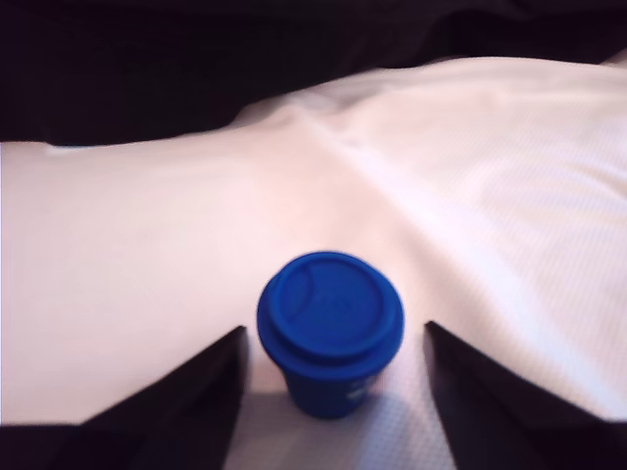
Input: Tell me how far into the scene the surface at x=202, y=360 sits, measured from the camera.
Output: 107 millimeters
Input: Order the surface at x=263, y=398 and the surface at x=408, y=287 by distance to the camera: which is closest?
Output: The surface at x=263, y=398
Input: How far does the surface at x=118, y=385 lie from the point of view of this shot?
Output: 140 millimeters
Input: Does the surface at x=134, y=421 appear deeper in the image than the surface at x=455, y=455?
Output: No
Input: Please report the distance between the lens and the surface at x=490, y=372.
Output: 97 millimeters
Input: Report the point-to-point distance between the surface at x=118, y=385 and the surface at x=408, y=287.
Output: 104 millimeters
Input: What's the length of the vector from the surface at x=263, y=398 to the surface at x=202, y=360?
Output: 40 millimeters
